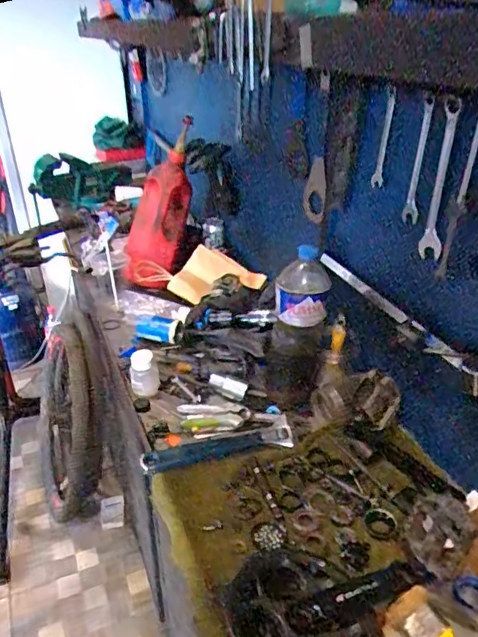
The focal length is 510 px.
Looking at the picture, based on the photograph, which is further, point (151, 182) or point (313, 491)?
point (151, 182)

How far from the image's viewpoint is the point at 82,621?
145.2 centimetres

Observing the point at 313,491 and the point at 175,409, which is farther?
the point at 175,409

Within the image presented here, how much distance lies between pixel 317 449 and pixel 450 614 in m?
0.292

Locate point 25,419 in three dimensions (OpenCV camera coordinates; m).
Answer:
(-0.832, 0.393, 1.971)

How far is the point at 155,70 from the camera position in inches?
53.94

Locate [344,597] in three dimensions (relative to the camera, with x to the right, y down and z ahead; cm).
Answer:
(12.4, 32.8, 59.5)

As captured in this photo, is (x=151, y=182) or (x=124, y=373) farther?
(x=151, y=182)

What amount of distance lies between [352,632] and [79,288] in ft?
3.637

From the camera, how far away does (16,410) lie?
1994 millimetres

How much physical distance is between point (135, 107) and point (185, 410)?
161.0cm

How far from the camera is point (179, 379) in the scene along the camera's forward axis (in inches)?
38.61

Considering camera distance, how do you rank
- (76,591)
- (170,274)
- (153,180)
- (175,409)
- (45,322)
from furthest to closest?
1. (45,322)
2. (76,591)
3. (170,274)
4. (153,180)
5. (175,409)

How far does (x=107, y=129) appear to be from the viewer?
6.449 ft

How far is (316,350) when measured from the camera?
3.082 feet

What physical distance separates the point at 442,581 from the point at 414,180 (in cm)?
52.6

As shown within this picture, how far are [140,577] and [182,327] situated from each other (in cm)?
88.7

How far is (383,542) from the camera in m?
0.664

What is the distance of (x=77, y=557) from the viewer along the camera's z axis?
158.2cm

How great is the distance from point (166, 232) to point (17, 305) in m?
1.379

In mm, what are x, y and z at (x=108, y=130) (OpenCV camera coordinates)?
(-508, -732, 1967)

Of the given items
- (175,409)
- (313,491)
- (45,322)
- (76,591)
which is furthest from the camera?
(45,322)

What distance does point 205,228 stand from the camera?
4.325ft
